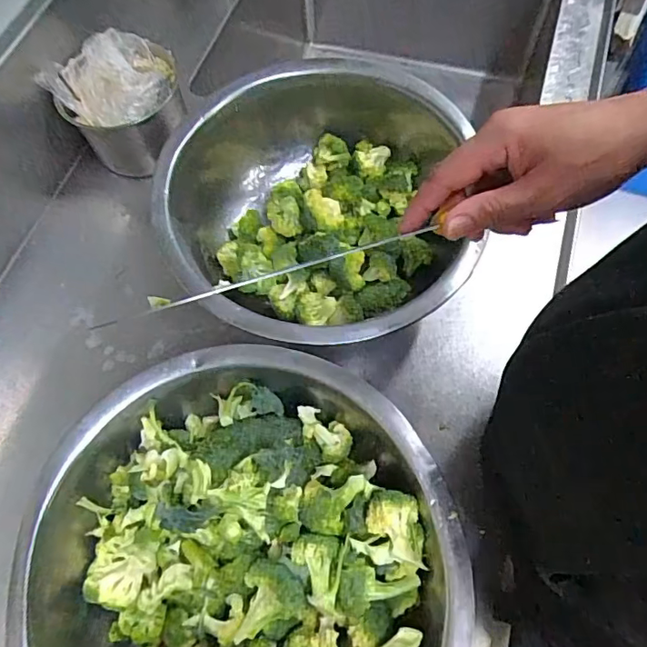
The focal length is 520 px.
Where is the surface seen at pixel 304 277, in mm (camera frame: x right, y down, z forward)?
(-21, -52, 589)

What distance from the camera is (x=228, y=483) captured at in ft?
1.386

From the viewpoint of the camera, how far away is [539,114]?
32.2 centimetres

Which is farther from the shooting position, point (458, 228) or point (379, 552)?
point (379, 552)

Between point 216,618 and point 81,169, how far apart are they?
59.0 centimetres

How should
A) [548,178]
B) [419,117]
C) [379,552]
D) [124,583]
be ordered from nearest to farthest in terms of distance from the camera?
1. [548,178]
2. [379,552]
3. [124,583]
4. [419,117]

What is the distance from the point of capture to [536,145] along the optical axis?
12.50 inches

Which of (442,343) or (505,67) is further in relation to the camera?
(505,67)

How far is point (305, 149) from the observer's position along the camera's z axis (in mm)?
680

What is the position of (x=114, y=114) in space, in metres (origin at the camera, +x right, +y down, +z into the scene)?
(-0.256, -0.255, 0.636)

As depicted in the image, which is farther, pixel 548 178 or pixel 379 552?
pixel 379 552

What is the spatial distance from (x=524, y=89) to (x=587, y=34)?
39.1 centimetres

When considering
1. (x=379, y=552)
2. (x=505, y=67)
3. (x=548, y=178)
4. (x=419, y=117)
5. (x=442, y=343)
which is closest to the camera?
(x=548, y=178)

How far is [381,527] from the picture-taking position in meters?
0.410

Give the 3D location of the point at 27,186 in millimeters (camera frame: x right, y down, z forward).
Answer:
(-411, -190, 723)

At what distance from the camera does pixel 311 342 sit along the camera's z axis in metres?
0.475

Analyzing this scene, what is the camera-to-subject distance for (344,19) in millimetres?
1149

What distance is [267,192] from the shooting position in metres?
0.669

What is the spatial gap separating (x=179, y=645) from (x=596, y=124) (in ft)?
1.625

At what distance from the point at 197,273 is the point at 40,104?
0.366 meters

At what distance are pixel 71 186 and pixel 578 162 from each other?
0.660 metres

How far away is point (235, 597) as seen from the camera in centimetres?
42.9

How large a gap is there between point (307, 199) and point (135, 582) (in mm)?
426
